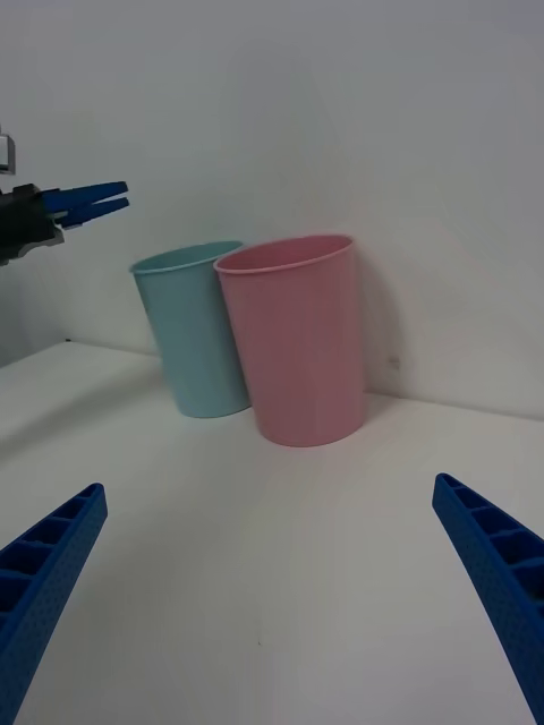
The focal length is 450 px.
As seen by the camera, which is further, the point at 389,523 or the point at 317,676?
the point at 389,523

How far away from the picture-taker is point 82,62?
0.692 m

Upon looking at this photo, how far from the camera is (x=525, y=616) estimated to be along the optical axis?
92 mm

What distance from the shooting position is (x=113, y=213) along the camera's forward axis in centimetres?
80.2

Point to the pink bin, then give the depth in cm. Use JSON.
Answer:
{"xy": [299, 341], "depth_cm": 47.4}

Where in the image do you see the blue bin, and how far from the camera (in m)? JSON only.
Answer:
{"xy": [200, 341], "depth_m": 0.588}

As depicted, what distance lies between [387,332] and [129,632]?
0.438 m

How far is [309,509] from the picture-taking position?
0.445 metres

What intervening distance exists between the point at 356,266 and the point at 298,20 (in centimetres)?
27.6

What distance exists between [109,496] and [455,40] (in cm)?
58.5

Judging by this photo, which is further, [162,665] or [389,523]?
[389,523]

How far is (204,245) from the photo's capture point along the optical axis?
2.242 ft

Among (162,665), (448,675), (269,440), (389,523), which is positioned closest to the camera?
(448,675)

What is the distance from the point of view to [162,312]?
57.3cm

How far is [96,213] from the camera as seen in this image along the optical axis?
1.612 ft

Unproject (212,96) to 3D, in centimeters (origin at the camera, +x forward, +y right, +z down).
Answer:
(57.9, -7.2, -35.4)

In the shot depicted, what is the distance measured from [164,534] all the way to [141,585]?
0.059 m

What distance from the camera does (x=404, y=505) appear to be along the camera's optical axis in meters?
0.422

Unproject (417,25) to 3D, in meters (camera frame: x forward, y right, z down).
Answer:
(0.416, 0.142, -0.322)
